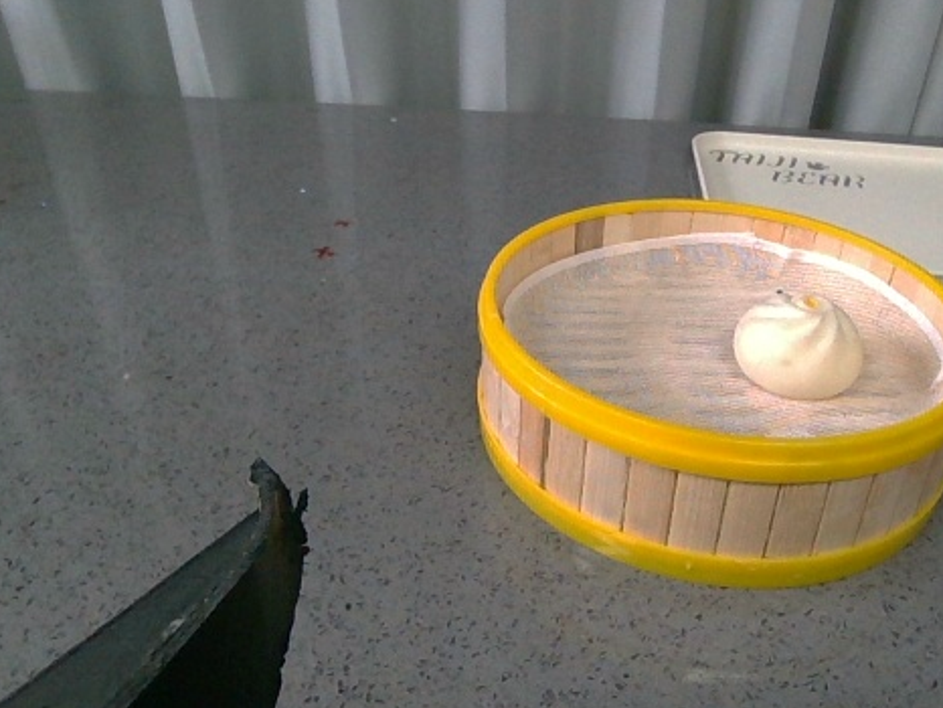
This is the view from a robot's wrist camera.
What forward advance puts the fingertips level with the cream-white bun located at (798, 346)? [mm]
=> 225 mm.
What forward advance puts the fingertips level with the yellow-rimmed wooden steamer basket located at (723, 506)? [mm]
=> 138 mm.
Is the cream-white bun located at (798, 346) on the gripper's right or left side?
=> Right, that's it.
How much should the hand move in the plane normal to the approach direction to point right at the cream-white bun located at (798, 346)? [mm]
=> The sideways and vertical offset from the gripper's axis to the cream-white bun located at (798, 346) is 94 mm right and 100 mm down.
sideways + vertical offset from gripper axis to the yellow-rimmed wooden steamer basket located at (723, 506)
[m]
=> It's 0.048 m right and 0.115 m down in the gripper's frame.
